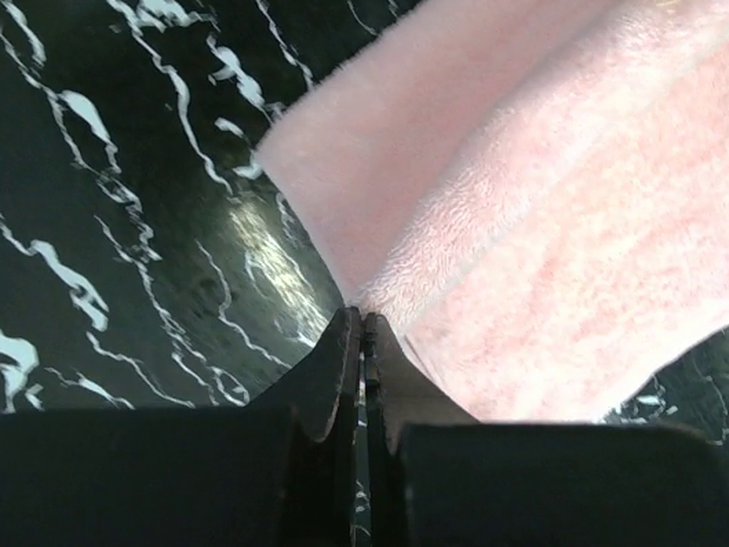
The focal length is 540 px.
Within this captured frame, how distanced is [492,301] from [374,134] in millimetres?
102

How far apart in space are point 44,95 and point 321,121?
0.409 feet

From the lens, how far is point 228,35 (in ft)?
0.77

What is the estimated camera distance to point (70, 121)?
0.24 m

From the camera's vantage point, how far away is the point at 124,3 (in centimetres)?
22.9

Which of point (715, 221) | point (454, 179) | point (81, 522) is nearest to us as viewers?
point (81, 522)

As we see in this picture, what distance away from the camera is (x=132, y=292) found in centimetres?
26.9

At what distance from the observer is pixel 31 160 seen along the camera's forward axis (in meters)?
0.25

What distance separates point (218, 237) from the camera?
10.37 inches

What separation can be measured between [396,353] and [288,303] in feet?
0.57

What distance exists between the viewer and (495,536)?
0.03 meters

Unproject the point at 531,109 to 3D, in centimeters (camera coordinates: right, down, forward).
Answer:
(4.9, -4.9, 15.7)

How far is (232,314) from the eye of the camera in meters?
0.28

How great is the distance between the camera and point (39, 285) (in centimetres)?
26.5

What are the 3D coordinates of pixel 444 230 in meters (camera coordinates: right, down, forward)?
(0.024, -0.013, 0.158)

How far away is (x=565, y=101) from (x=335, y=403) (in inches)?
4.71

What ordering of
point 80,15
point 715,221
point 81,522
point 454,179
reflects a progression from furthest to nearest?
point 715,221
point 80,15
point 454,179
point 81,522

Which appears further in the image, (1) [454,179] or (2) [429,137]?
(2) [429,137]

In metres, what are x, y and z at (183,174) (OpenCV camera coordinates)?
(-0.085, -0.047, 0.253)

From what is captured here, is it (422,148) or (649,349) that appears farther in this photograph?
(649,349)

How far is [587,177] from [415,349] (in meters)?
0.12

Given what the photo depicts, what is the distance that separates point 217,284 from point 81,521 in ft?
0.81

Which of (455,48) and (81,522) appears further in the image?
(455,48)
